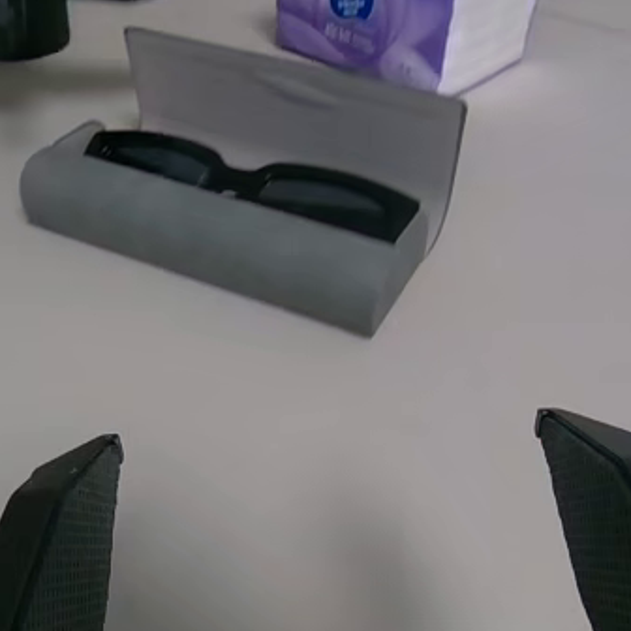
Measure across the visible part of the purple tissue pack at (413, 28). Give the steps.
Actual size ≈ 14.3 cm
Opposite edges: (278, 28), (528, 28)
Apparent size = 528 − 278 = 250 px
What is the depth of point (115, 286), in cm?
27.9
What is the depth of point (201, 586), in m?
0.190
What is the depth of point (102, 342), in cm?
25.6
